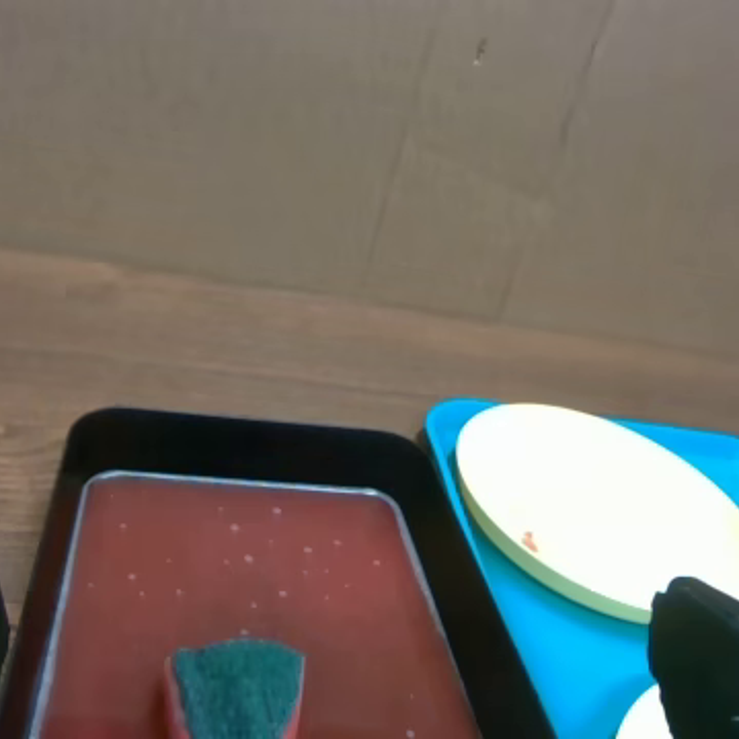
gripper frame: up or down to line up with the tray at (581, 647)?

down

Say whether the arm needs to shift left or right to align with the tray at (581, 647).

right

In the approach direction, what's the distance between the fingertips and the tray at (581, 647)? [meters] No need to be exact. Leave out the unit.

0.16

